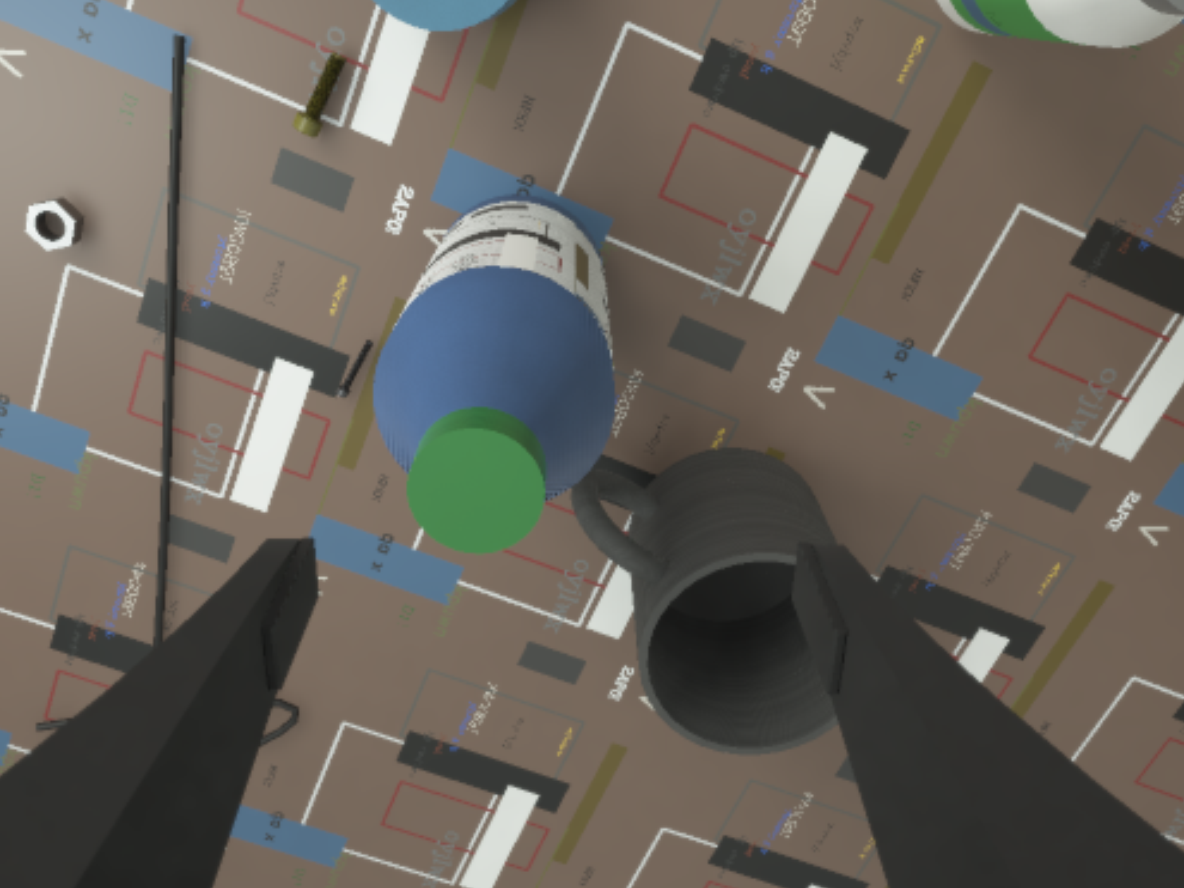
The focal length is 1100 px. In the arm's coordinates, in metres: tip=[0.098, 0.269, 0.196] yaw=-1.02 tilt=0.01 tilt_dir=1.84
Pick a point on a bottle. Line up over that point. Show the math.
Bottle: pixel (498, 372)
Where the gripper would land: (566, 335)
Gap right in the picture ~ -0.016 m
Gap up in the picture ~ -0.003 m
Picture right, in the arm's axes = (cos(yaw), sin(yaw)) = (cos(-1.02), sin(-1.02)) = (0.523, -0.852)
Picture up, in the arm's axes = (-sin(yaw), cos(yaw)) = (0.852, 0.523)
Move = gap right * picture right + gap up * picture up = -0.016 * (0.523, -0.852) + (-0.003) * (0.852, 0.523) = (-0.011, 0.012) m
Target = tip + move = (0.098, 0.269) + (-0.011, 0.012) = (0.087, 0.281) m
Distance to move = sqrt((-0.011)**2 + 0.012**2) = 0.016 m
Lined up before the move (within 0.02 m)? 0.016 < 0.02, so yes
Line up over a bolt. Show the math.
Bolt: pixel (319, 96)
Where the gripper would land: (566, 335)
Gap right in the picture ~ -0.087 m
Gap up in the picture ~ 0.043 m
Picture right, in the arm's axes = (cos(yaw), sin(yaw)) = (cos(-1.02), sin(-1.02)) = (0.523, -0.852)
Picture up, in the arm's axes = (-sin(yaw), cos(yaw)) = (0.852, 0.523)
Move = gap right * picture right + gap up * picture up = -0.087 * (0.523, -0.852) + 0.043 * (0.852, 0.523) = (-0.009, 0.097) m
Target = tip + move = (0.098, 0.269) + (-0.009, 0.097) = (0.089, 0.366) m
Distance to move = sqrt((-0.009)**2 + 0.097**2) = 0.097 m
Lined up before the move (within 0.02 m)? 0.097 >= 0.02, so no
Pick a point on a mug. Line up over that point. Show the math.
Mug: pixel (733, 616)
Where the gripper would land: (566, 335)
Gap right in the picture ~ 0.072 m
Gap up in the picture ~ -0.162 m
Picture right, in the arm's axes = (cos(yaw), sin(yaw)) = (cos(-1.02), sin(-1.02)) = (0.523, -0.852)
Picture up, in the arm's axes = (-sin(yaw), cos(yaw)) = (0.852, 0.523)
Move = gap right * picture right + gap up * picture up = 0.072 * (0.523, -0.852) + (-0.162) * (0.852, 0.523) = (-0.100, -0.146) m
Target = tip + move = (0.098, 0.269) + (-0.100, -0.146) = (-0.002, 0.123) m
Distance to move = sqrt((-0.100)**2 + (-0.146)**2) = 0.177 m
Lined up before the move (within 0.02 m)? 0.177 >= 0.02, so no
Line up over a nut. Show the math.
Nut: pixel (41, 228)
Where the gripper would land: (566, 335)
Gap right in the picture ~ -0.191 m
Gap up in the picture ~ -0.005 m (measured parallel to the ground, though from here the point appears above the landing spot)
Picture right, in the arm's axes = (cos(yaw), sin(yaw)) = (cos(-1.02), sin(-1.02)) = (0.523, -0.852)
Picture up, in the arm's axes = (-sin(yaw), cos(yaw)) = (0.852, 0.523)
Move = gap right * picture right + gap up * picture up = -0.191 * (0.523, -0.852) + (-0.005) * (0.852, 0.523) = (-0.104, 0.160) m
Target = tip + move = (0.098, 0.269) + (-0.104, 0.160) = (-0.006, 0.429) m
Distance to move = sqrt((-0.104)**2 + 0.160**2) = 0.191 m
Lined up before the move (within 0.02 m)? 0.191 >= 0.02, so no
